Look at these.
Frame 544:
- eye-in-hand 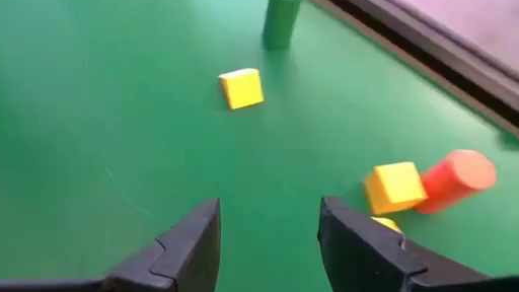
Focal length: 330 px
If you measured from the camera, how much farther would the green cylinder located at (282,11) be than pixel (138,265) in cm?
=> 23.6
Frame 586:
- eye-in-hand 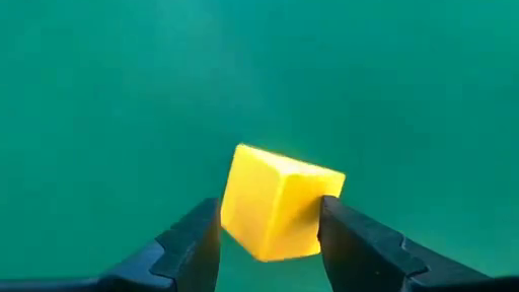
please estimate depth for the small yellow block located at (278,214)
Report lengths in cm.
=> 10.2
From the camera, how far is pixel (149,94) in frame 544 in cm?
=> 29.3
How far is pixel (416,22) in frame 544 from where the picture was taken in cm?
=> 35.0
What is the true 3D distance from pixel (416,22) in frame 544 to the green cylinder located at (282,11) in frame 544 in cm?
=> 15.0
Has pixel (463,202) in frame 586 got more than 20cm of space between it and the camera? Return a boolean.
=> False
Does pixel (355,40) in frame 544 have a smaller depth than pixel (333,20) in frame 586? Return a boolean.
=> False
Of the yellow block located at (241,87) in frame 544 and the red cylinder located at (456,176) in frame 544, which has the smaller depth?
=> red cylinder
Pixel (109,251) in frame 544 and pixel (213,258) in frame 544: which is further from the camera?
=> pixel (109,251) in frame 544
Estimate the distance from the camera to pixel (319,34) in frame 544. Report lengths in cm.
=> 35.3
